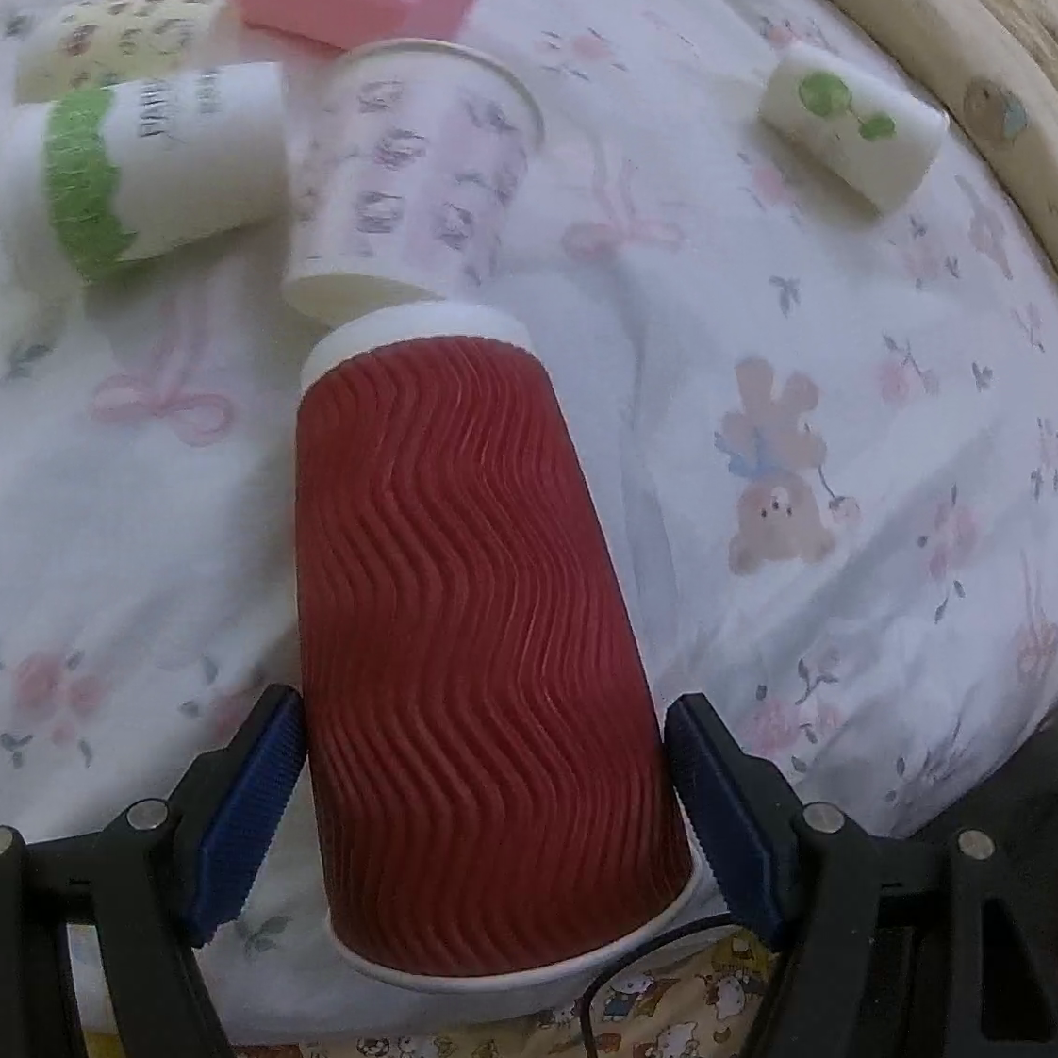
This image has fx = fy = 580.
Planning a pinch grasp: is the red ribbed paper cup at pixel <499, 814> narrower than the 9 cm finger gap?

Yep.

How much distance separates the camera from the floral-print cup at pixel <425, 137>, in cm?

11.3

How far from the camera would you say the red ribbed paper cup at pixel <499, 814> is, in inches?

3.2

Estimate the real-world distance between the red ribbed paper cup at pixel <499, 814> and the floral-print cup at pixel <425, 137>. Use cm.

14.2

